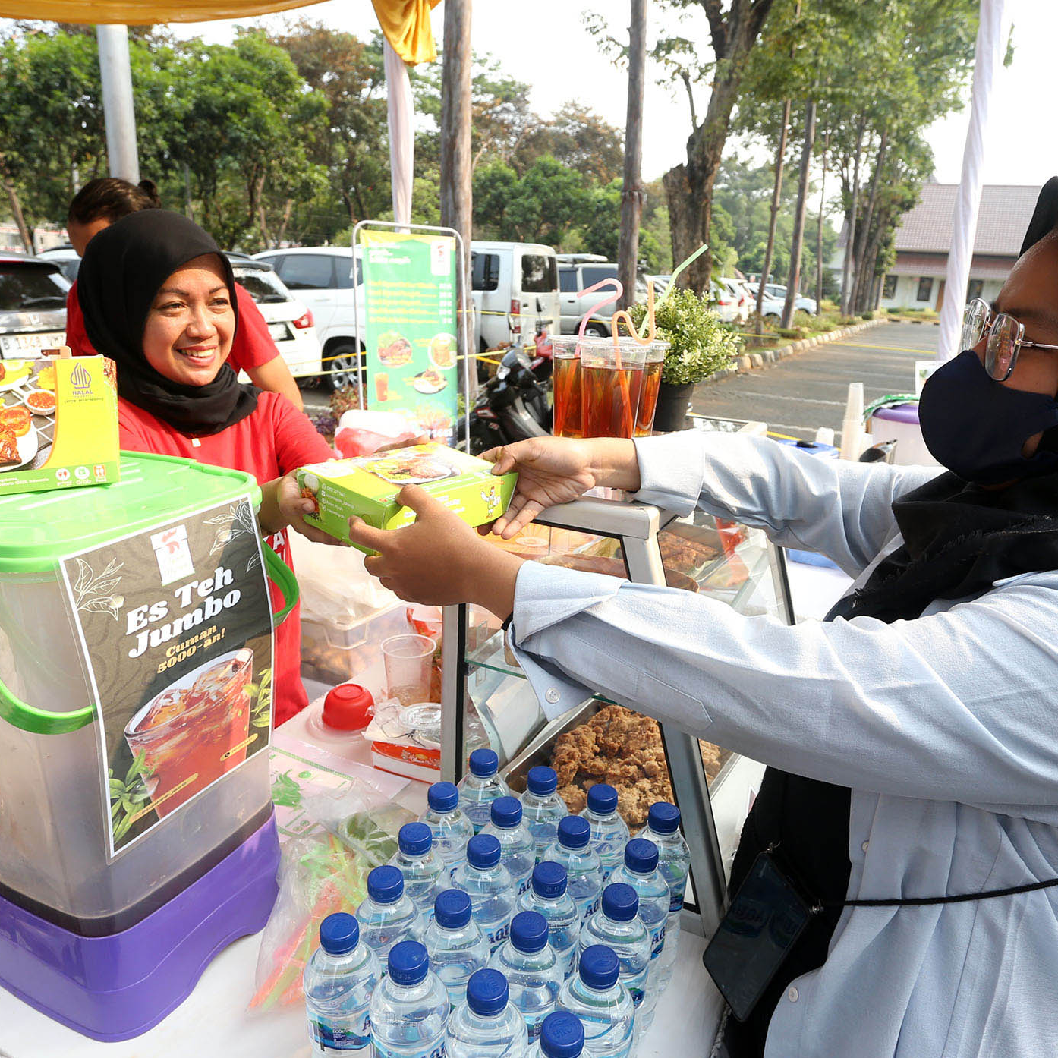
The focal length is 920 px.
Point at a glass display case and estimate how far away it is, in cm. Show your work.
Position in the image: (598, 720)
Edges: (602, 502), (684, 922)
Size in pixels = √((684 - 602)² + (922 - 502)²) = 428 px
Physical size ≈ 43.6 cm
Depth = focal length · physical size / size in pixels = 920 · 43.6 / 428 = 93.7 cm
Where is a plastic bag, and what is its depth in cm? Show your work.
Position in the image: (321, 885)
Edges: (256, 1008), (370, 792)
Size in pixels = √((370 - 256)² + (1008 - 792)²) = 244 px
Physical size ≈ 21.8 cm
Depth = focal length · physical size / size in pixels = 920 · 21.8 / 244 = 82.2 cm
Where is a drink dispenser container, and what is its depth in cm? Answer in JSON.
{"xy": [51, 752], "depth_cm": 63.0}
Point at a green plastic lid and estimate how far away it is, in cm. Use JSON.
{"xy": [61, 514], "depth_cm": 66.2}
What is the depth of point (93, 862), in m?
0.66
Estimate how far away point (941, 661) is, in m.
0.55
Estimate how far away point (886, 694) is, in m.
0.55
